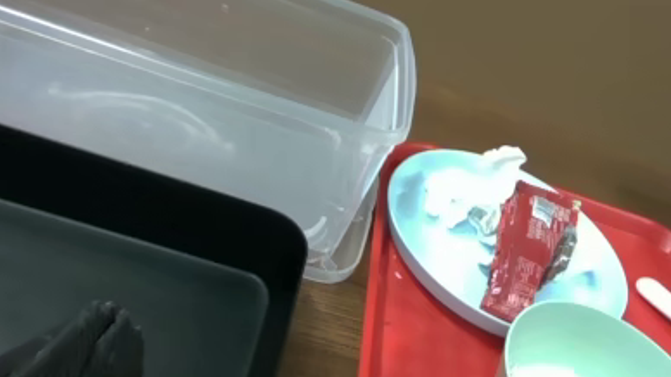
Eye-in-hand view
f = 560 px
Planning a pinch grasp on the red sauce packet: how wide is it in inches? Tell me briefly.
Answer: The red sauce packet is roughly 1.4 inches across.
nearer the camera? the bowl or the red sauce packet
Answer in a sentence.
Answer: Comparing the bowl and the red sauce packet, the smaller distance from the camera belongs to the bowl.
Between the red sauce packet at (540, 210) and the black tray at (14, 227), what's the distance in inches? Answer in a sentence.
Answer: The actual distance between the red sauce packet at (540, 210) and the black tray at (14, 227) is close to 12.4 inches.
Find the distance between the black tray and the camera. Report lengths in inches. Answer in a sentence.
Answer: The black tray appears at a camera distance of 10.9 inches.
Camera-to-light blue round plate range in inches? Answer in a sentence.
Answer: The photo places the light blue round plate at a depth of 15.1 inches.
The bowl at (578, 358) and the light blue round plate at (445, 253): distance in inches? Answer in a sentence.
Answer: A straight line from the bowl at (578, 358) to the light blue round plate at (445, 253) would be 4.3 inches long.
